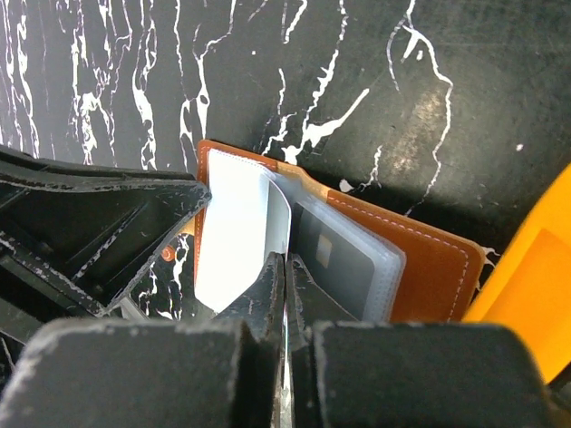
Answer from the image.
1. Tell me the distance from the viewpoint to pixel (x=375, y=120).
135 millimeters.
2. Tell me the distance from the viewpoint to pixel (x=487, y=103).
110 millimeters.
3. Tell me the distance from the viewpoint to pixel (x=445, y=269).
112 millimeters.
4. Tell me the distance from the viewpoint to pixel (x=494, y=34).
105 millimeters.
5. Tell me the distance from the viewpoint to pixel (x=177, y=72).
204 millimeters.
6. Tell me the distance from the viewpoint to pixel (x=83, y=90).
285 millimeters.
